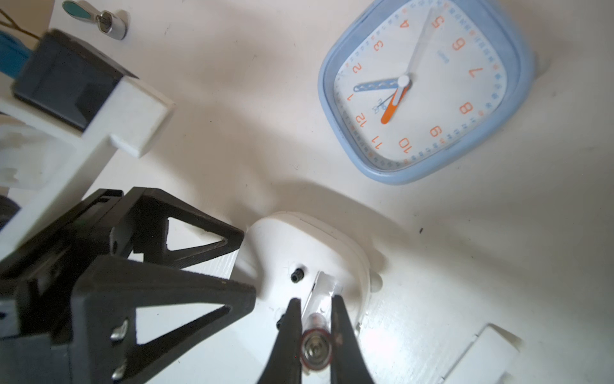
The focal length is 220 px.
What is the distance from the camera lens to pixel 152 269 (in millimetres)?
96

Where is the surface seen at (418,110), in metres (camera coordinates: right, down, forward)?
(0.058, -0.039, 0.117)

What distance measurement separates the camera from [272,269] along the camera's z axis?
0.465 ft

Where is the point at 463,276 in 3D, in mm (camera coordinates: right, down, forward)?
(93, 50, 132)

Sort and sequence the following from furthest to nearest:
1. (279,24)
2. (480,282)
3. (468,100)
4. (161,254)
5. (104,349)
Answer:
(279,24) → (161,254) → (480,282) → (468,100) → (104,349)

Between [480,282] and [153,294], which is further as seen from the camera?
[480,282]

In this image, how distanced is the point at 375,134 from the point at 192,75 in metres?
0.204

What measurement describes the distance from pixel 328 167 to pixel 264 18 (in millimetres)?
142

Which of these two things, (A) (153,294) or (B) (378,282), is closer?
(A) (153,294)

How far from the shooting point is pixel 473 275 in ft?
0.428

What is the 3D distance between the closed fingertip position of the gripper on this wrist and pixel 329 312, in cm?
3.8

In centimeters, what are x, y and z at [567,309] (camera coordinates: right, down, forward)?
(13.8, 6.1, 11.6)

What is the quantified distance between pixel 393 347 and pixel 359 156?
0.122 metres

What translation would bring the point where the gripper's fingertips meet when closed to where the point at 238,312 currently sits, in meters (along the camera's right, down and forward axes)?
(-0.044, 0.018, 0.032)

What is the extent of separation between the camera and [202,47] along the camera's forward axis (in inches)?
8.65

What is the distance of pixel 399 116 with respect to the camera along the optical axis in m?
0.122

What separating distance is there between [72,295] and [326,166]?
13.8 cm

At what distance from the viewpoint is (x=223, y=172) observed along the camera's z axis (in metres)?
0.198

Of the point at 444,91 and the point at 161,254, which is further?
the point at 161,254

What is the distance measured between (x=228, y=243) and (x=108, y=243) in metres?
0.072

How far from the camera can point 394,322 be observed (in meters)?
0.145

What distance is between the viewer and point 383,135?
0.410 ft

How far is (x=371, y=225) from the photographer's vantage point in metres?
0.151

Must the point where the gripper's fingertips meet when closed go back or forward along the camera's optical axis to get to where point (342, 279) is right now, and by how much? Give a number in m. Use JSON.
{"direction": "forward", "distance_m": 0.030}

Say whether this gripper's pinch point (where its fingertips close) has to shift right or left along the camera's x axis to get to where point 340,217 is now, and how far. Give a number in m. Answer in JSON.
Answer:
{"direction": "right", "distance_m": 0.021}

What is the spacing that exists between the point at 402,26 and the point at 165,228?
19.5 cm

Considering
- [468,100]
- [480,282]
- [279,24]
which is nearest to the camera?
[468,100]
